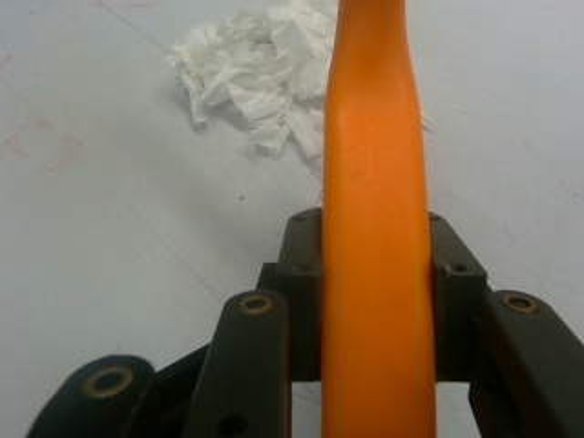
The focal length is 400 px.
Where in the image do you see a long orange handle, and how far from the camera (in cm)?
(376, 183), 8.4 cm

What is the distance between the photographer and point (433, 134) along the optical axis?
22.6 centimetres

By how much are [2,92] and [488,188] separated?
0.311 metres

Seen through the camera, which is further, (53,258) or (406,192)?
(53,258)

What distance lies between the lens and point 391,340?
74 mm

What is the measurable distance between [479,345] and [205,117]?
0.691ft

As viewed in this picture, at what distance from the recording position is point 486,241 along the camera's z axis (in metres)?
0.190

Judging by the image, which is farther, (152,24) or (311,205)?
(152,24)

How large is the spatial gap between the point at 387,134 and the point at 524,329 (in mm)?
48

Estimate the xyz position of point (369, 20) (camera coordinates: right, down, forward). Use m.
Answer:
(0.019, -0.048, 0.094)

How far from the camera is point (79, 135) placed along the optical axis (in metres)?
0.252

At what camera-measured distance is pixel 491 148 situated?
0.217 m

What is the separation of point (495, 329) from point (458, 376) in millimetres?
19

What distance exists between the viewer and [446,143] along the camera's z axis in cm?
22.3

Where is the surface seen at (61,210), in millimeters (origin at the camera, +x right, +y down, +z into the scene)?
(-124, -4, 225)

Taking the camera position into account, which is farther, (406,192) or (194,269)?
(194,269)

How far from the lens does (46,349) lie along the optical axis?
0.188m

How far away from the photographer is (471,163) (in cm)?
21.4
